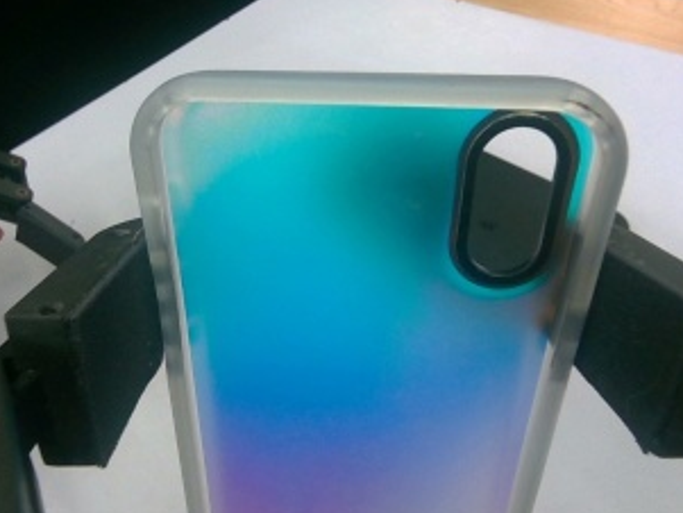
Input: Find the depth of the translucent phone case at x=341, y=323. I need it in m.
Output: roughly 0.090 meters
Input: Looking at this photo, what's the depth of point x=647, y=196? I need it in m.
Output: roughly 0.266 meters
Input: Is point x=393, y=30 nearer to the point the photo was taken from than point x=380, y=391?
Output: no
Input: Where along the depth axis is point x=554, y=491, counting from the camera? I need it in m.
Output: roughly 0.190 meters
